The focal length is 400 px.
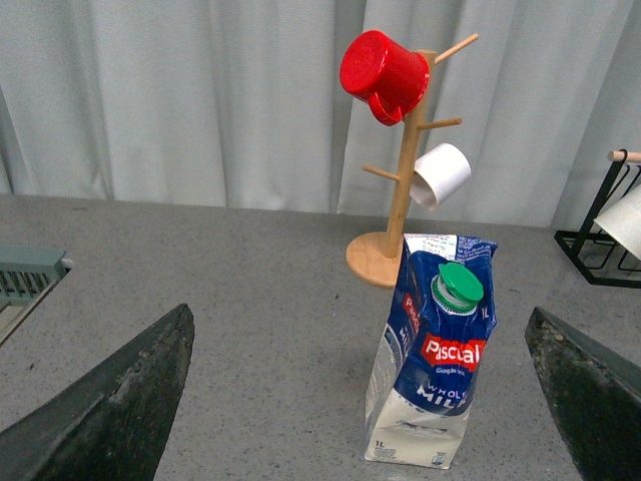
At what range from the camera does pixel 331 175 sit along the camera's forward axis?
67.5 centimetres

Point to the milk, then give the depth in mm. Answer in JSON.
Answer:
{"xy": [433, 351], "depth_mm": 248}

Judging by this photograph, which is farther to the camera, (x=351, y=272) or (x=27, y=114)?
(x=27, y=114)

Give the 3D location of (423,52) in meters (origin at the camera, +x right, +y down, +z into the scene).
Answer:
(0.111, -0.210, 0.429)

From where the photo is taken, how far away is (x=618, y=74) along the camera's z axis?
0.580m

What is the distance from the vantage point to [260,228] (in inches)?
25.68

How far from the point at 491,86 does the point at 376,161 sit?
7.75 inches

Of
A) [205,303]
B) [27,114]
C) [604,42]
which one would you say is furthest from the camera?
[27,114]

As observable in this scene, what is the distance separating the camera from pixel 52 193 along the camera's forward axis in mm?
707

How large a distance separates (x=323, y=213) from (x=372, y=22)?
30.4 centimetres

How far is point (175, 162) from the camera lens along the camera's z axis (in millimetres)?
665

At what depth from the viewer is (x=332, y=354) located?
17.44 inches

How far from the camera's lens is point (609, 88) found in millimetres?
592

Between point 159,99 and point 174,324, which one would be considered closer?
point 174,324

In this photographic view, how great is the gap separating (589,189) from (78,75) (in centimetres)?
85.8

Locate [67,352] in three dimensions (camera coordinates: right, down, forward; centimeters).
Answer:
(-27.1, 11.3, 42.5)

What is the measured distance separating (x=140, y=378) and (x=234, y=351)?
1.247 feet

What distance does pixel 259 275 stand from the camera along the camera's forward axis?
0.552 meters
